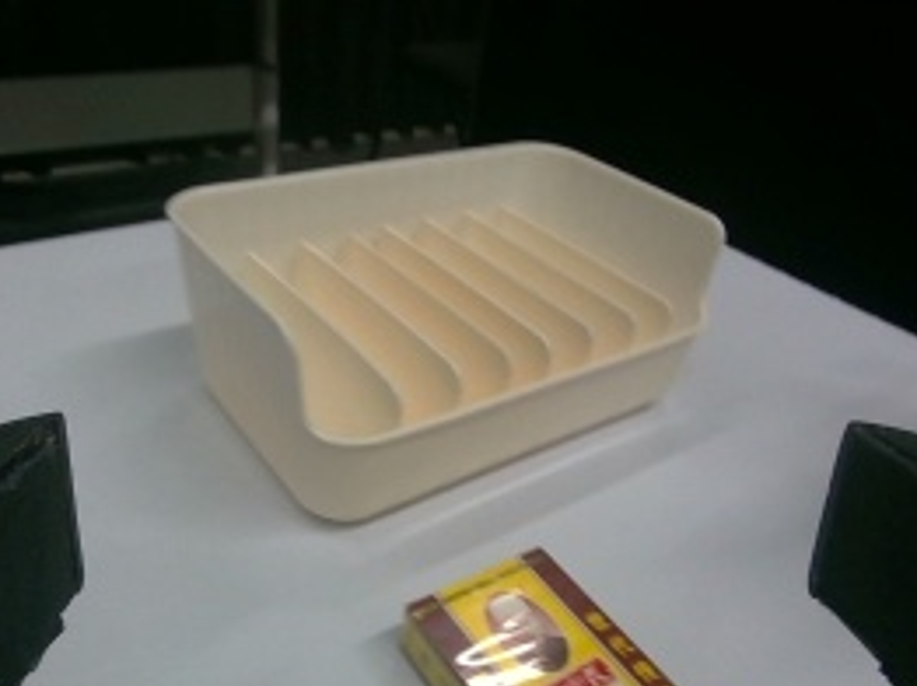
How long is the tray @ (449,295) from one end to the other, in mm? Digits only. 246
